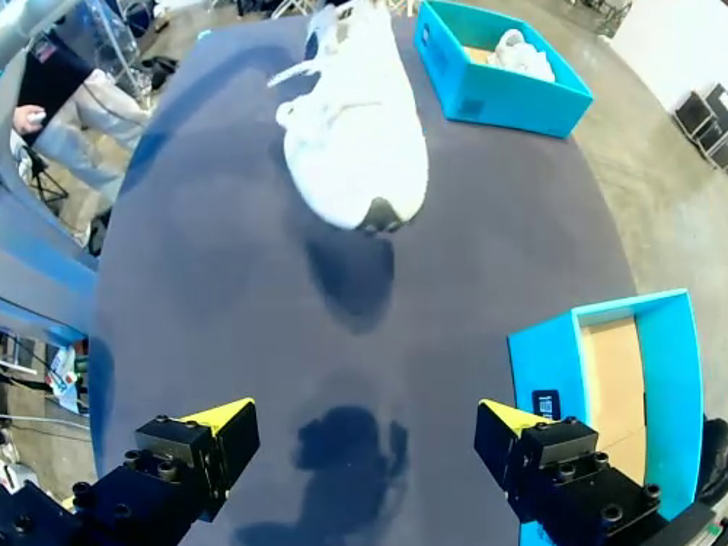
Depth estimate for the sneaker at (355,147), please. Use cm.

18.4 centimeters.

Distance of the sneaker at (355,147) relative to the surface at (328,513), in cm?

38.7 centimeters.

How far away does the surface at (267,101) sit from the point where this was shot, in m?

0.525 meters.

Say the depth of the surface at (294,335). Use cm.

36.8 centimeters.

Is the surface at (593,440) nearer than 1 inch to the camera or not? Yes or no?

No.

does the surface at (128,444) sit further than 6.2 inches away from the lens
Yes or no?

Yes.

